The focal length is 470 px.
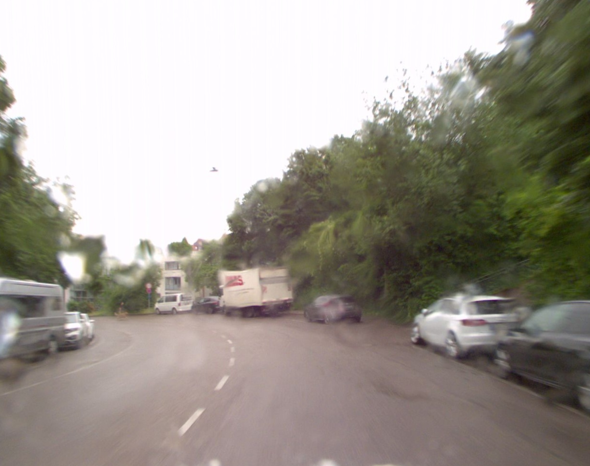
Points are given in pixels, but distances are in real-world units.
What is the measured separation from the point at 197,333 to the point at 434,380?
1578 centimetres

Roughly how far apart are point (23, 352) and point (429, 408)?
1141 centimetres

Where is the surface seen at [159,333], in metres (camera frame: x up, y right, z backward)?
(-5.31, -7.25, -24.07)

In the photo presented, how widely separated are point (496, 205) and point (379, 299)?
29.8 feet

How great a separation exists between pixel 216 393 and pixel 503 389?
14.6ft

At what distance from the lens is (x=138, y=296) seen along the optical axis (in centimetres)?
4830

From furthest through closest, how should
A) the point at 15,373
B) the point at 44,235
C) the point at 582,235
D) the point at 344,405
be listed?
the point at 44,235 > the point at 582,235 > the point at 15,373 > the point at 344,405

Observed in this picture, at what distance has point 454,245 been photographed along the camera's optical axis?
21.4 m

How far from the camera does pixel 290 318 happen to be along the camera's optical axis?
28.5m

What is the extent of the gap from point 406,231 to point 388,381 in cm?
1483

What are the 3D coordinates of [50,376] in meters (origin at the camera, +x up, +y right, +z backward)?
(-3.07, -5.33, -9.58)

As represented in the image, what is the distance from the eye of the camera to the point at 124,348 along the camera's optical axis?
54.1 ft

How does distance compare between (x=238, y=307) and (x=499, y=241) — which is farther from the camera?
(x=238, y=307)

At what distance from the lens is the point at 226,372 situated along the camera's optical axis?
9.23 meters

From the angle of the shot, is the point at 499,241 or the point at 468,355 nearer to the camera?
the point at 468,355

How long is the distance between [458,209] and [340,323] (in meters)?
7.38

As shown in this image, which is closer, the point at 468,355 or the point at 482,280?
the point at 468,355

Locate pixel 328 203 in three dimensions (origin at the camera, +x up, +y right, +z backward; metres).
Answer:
(2.32, 2.82, -41.13)

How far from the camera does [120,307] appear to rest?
50.3 metres

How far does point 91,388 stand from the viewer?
807 cm

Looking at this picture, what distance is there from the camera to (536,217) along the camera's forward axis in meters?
14.9

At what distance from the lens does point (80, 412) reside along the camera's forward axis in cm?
607

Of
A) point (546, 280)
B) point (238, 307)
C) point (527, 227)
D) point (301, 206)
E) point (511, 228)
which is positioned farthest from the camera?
point (301, 206)
